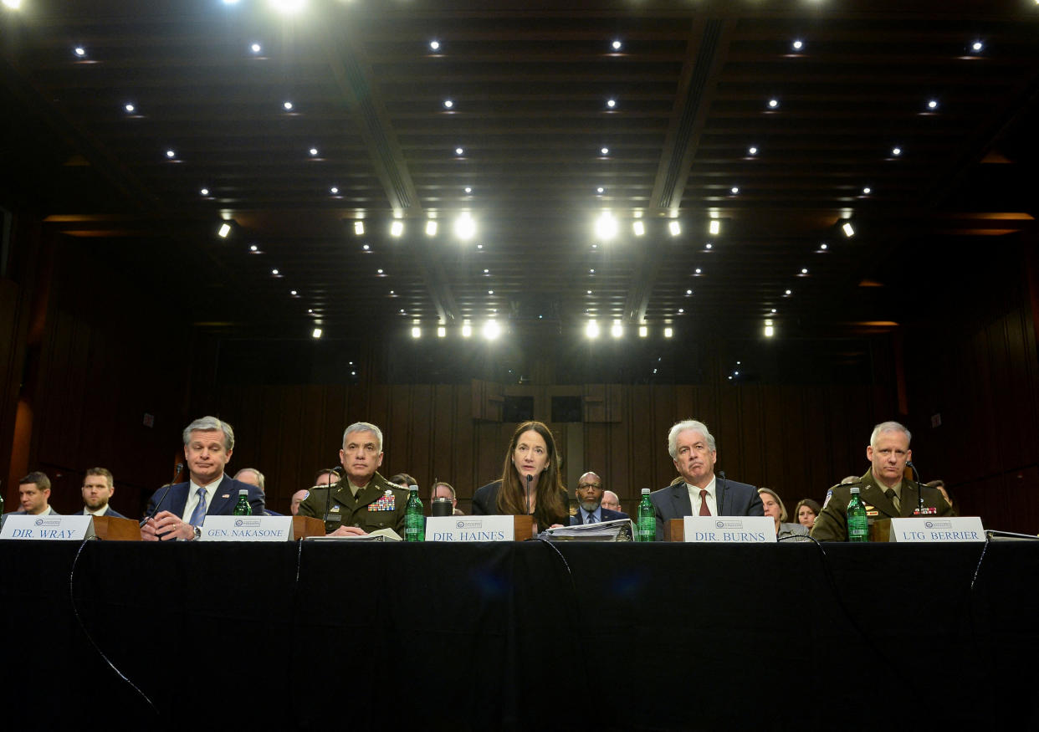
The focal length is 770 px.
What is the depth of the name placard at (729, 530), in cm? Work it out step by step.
Opposite edges: (683, 529), (775, 529)
True size across the view ≈ 27.4 cm
Size in the image = 775 − 683 = 92 px
Distance = focal length × true size / size in the image = 770 × 27.4 / 92 = 229.3 cm
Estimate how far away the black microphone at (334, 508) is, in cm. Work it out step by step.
Opposite edges: (332, 469), (331, 531)
True size across the view ≈ 27.4 cm
Size in the image = √((332 − 331)² + (531 − 469)²) = 62 px
Distance = focal length × true size / size in the image = 770 × 27.4 / 62 = 340.3 cm
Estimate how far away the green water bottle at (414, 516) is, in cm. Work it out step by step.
Opposite edges: (415, 484), (414, 541)
True size across the view ≈ 21.1 cm
Size in the image = √((415 − 414)² + (541 − 484)²) = 57 px
Distance = focal length × true size / size in the image = 770 × 21.1 / 57 = 285.0 cm
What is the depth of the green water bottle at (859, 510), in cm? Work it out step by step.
Opposite edges: (854, 486), (859, 542)
True size across the view ≈ 20.3 cm
Size in the image = √((859 − 854)² + (542 − 486)²) = 56 px
Distance = focal length × true size / size in the image = 770 × 20.3 / 56 = 279.1 cm
